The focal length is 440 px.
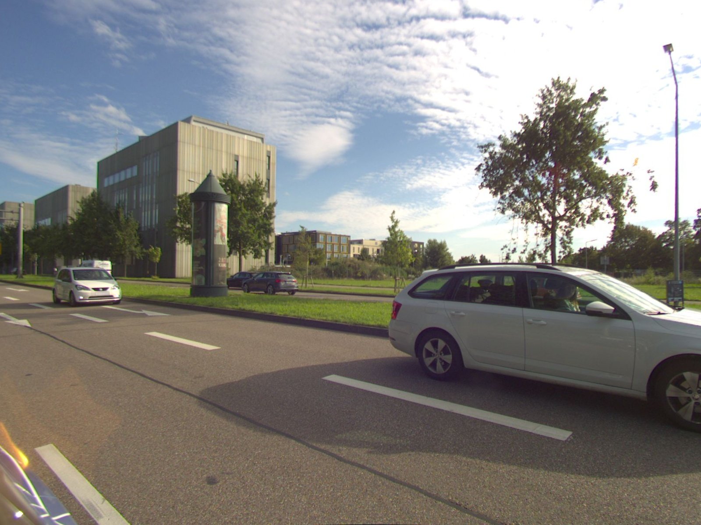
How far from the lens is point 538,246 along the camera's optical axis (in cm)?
2373

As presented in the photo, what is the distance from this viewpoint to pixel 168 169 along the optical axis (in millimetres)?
70628

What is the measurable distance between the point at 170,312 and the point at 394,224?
16466mm

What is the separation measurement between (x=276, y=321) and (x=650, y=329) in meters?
9.06

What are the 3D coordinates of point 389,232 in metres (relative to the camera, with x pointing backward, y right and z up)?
(-28.94, 2.61, 1.91)

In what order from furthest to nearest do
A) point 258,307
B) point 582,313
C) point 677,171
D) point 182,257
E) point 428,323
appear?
point 182,257
point 677,171
point 258,307
point 428,323
point 582,313

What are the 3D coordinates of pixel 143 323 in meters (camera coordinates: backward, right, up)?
(-12.26, -5.65, -1.62)

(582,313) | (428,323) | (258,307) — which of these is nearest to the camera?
(582,313)

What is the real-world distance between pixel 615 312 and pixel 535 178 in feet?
71.2

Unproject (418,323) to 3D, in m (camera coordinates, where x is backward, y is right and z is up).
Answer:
(-5.64, 0.89, -0.77)

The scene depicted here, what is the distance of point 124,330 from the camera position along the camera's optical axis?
10696mm

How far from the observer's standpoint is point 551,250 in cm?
2402

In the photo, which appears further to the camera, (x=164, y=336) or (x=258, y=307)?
(x=258, y=307)

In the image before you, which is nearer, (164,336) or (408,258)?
(164,336)

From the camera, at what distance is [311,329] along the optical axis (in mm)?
10461

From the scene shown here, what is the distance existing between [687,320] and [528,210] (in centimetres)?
1936

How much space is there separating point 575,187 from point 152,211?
70255mm

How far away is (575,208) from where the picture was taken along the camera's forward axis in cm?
2170

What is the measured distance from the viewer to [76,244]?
3002 inches

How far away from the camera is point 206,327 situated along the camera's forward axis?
37.5 ft

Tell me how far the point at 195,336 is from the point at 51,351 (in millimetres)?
2557

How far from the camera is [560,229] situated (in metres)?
23.4

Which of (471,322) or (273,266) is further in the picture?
(273,266)
